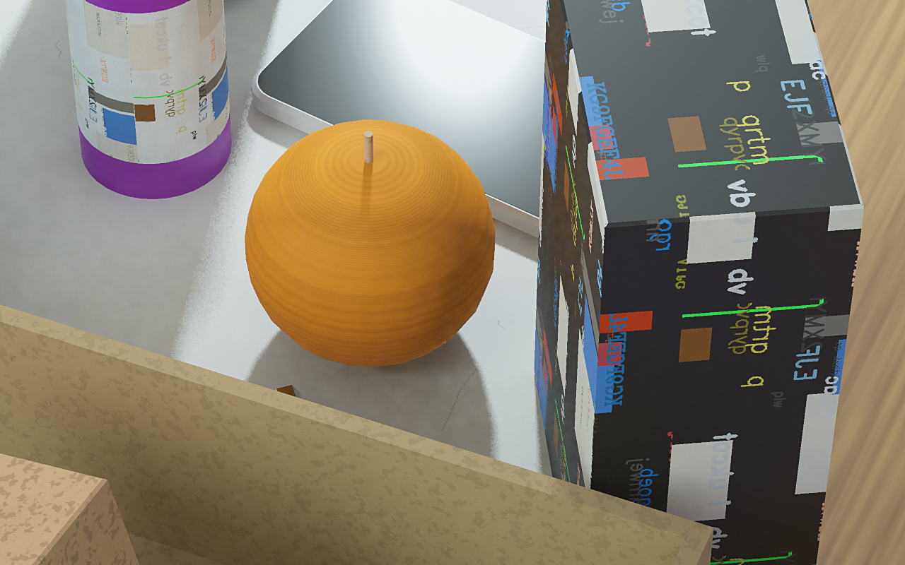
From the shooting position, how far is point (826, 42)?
106.1 centimetres

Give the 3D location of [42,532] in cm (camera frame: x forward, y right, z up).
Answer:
(78.6, -9.7, -5.9)

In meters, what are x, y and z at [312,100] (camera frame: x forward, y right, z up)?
(1.025, -0.043, 0.056)

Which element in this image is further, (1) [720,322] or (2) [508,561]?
(2) [508,561]

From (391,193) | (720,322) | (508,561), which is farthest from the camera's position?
(391,193)

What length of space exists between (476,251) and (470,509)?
0.348 ft

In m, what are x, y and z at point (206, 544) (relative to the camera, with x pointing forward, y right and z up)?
(0.903, -0.067, -0.071)

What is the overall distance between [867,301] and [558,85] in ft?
0.582

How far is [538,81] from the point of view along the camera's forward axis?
1.032 meters

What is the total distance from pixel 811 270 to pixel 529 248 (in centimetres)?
21.1

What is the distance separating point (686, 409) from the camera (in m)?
0.824

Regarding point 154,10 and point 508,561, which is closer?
point 508,561

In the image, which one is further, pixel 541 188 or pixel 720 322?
pixel 541 188

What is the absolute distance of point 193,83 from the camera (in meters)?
0.980

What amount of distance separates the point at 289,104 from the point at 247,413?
0.624ft

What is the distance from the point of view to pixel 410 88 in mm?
1029

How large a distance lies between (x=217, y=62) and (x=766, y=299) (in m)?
0.247

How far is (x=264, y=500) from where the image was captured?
0.879 meters

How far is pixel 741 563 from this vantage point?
87.1cm

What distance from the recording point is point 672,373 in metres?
0.813

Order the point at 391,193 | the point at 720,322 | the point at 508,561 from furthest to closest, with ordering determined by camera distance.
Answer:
the point at 391,193
the point at 508,561
the point at 720,322

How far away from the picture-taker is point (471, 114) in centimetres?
102.2

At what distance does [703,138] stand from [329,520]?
156 mm
